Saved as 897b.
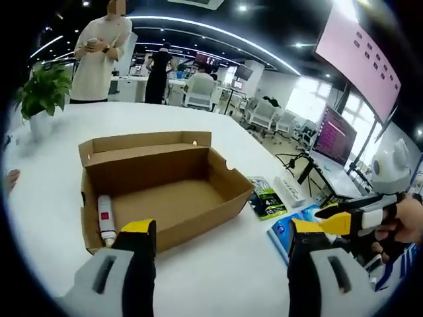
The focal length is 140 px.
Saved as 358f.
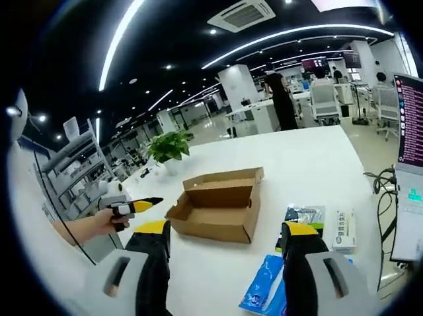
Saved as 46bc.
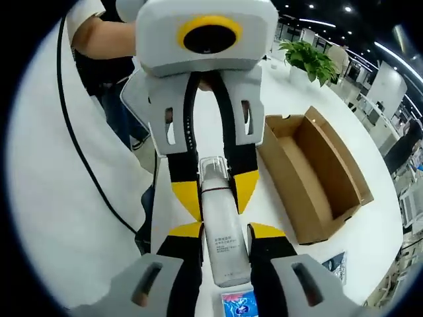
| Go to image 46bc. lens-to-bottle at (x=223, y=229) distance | 0.09 m. |
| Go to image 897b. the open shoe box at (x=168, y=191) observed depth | 0.30 m. |
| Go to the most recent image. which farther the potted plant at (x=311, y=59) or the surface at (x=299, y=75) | The surface at (x=299, y=75). |
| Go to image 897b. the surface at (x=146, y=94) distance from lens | 2.16 m. |
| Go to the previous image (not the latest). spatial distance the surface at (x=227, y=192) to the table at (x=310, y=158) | 0.42 m. |
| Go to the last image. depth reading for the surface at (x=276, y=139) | 0.27 m. |
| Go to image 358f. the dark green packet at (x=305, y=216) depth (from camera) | 0.32 m. |
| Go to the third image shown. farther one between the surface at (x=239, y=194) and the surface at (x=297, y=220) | The surface at (x=297, y=220). |
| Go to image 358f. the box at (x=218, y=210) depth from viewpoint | 0.50 m. |
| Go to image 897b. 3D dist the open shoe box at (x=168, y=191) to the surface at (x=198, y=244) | 0.14 m. |
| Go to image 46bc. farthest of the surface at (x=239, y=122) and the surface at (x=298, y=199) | The surface at (x=298, y=199). |
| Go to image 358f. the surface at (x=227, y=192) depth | 0.47 m. |
